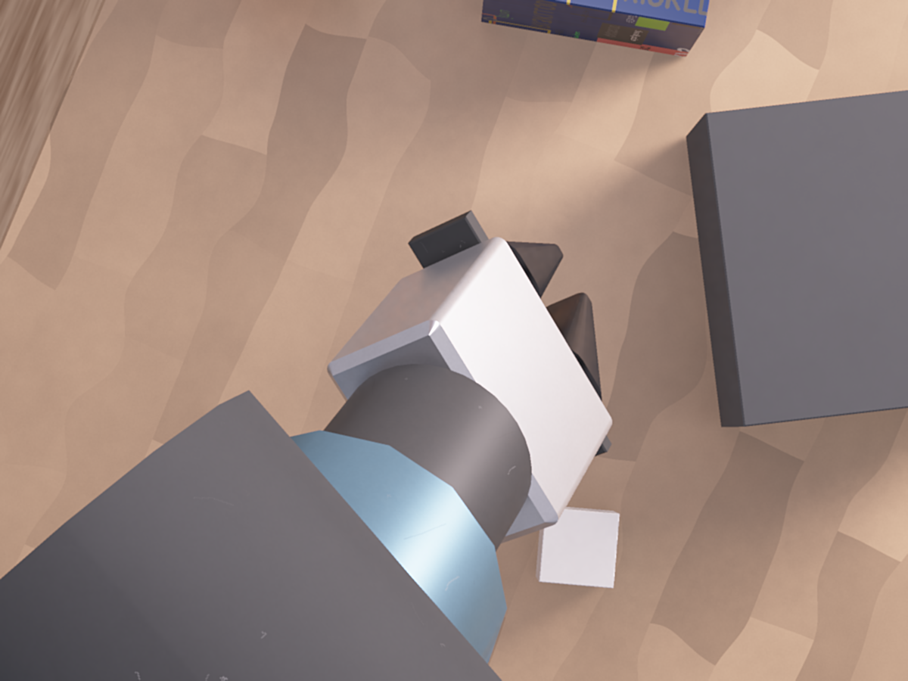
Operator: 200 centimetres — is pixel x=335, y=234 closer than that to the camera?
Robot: Yes
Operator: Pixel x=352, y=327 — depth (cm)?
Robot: Approximately 99 centimetres
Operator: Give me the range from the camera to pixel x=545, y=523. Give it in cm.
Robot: Approximately 56 centimetres
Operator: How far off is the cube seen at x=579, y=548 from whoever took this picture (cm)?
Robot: Approximately 95 centimetres
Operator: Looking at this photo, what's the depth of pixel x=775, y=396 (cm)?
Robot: Approximately 92 centimetres
